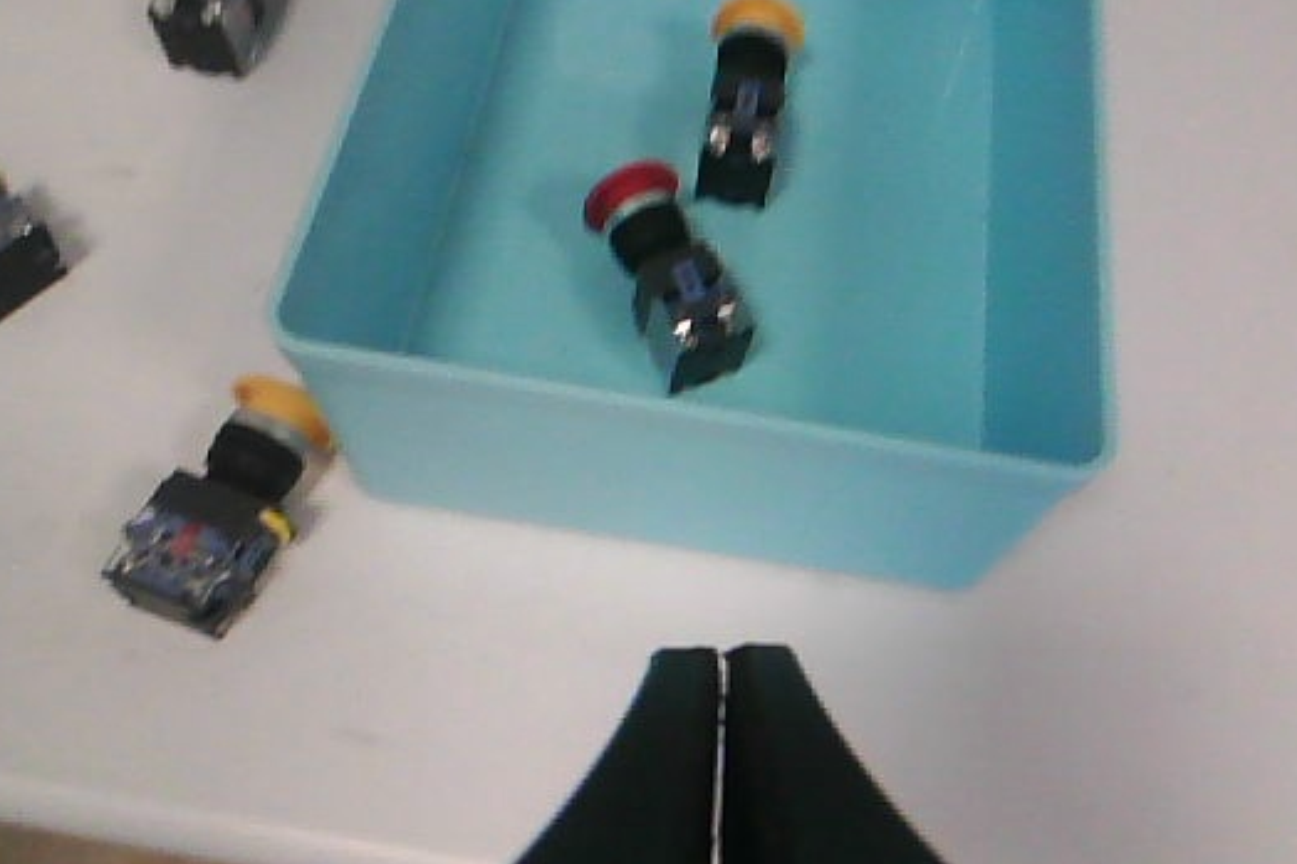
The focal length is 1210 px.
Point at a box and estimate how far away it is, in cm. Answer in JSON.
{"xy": [914, 407], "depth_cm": 46.4}
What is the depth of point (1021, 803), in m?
0.40
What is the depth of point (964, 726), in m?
0.41
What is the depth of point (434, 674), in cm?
40.0
